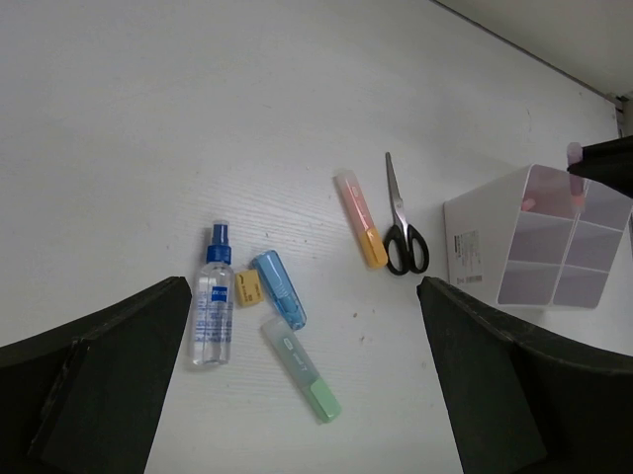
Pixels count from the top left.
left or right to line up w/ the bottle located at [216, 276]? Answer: Left, I think.
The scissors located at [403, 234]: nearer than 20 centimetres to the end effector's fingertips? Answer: No.
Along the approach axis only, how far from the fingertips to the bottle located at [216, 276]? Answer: 4.4 inches ahead.
